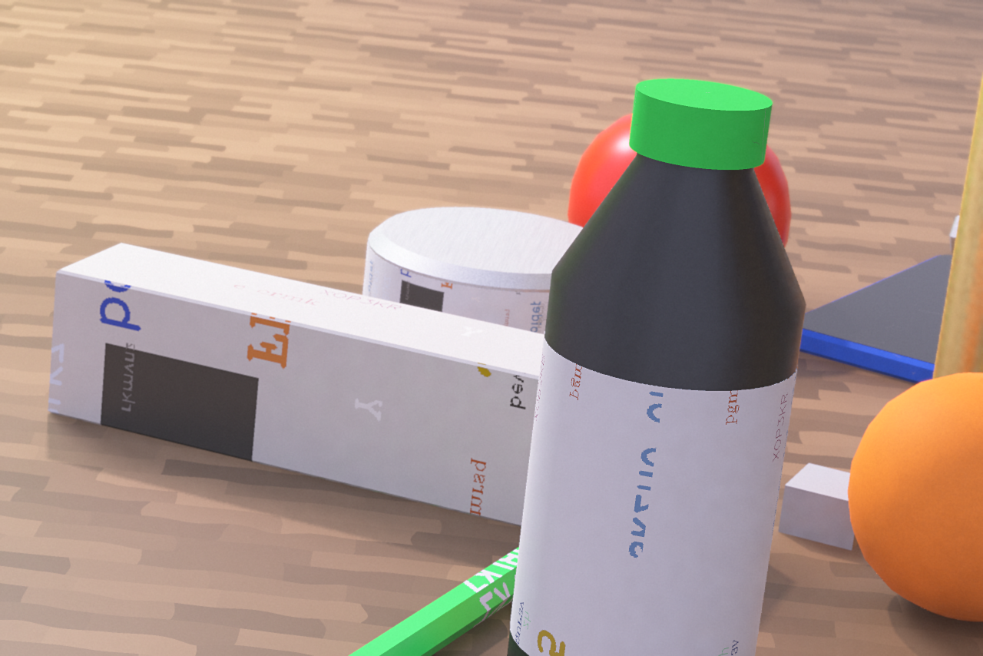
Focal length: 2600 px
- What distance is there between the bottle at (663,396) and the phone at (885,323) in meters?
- 0.359 m
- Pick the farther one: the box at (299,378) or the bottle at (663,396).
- the box
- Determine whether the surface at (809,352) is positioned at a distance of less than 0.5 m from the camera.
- no
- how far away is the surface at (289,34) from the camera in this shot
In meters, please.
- 1.319 m
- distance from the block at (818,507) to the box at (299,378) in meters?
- 0.148 m
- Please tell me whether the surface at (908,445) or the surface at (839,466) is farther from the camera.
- the surface at (839,466)
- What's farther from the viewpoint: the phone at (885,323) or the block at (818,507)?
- the phone
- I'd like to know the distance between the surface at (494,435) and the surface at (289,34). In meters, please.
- 0.651 m
